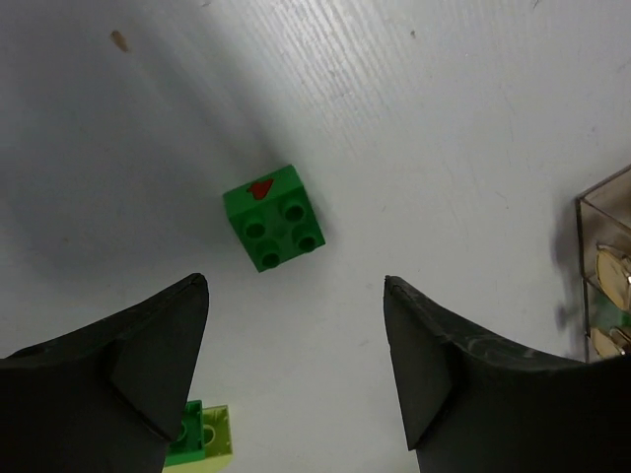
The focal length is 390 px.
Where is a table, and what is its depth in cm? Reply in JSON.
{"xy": [444, 118], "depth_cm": 16.7}
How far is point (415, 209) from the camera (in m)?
0.19
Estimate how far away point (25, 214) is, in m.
0.14
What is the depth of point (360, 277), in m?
0.21
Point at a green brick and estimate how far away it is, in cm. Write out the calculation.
Position in the image: (274, 230)
Edges: (256, 181), (290, 259)
Span in pixels = sqrt((290 - 256)^2 + (259 - 181)^2) = 85 px
True span ≈ 3.5 cm
Depth = focal length * true span / span in pixels = 390 * 3.5 / 85 = 16.1 cm
